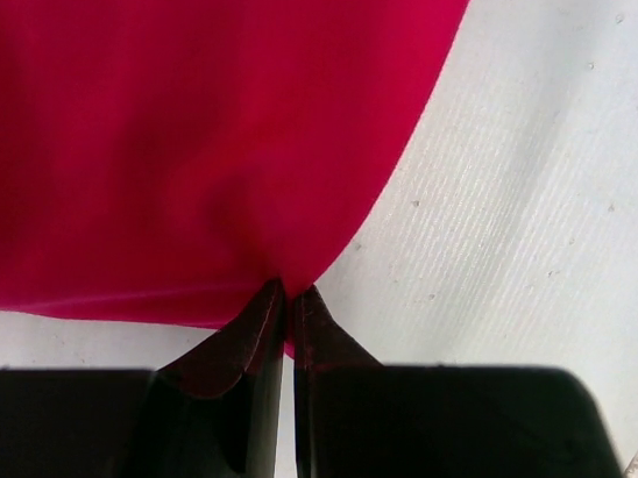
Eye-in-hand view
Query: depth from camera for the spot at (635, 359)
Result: I'd say 225 mm.
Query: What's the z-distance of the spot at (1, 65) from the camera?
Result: About 117 mm.
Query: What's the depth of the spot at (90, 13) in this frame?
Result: 114 mm or so.
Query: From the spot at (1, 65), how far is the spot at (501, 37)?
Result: My estimate is 146 mm.
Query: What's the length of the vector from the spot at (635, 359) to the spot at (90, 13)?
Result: It's about 268 mm.
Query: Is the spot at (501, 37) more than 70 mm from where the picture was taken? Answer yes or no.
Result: yes
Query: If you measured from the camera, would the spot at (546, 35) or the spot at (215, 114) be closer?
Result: Closer: the spot at (215, 114)
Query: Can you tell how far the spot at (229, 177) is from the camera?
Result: Roughly 131 mm.
